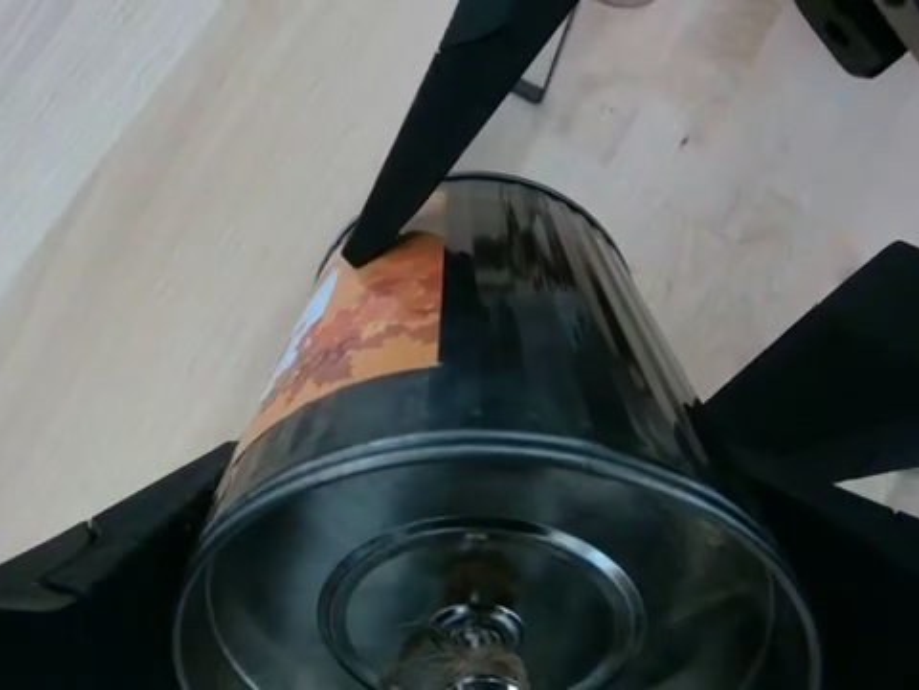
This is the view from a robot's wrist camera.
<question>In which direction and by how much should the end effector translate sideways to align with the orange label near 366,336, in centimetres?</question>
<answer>My estimate is 1.5 cm left.</answer>
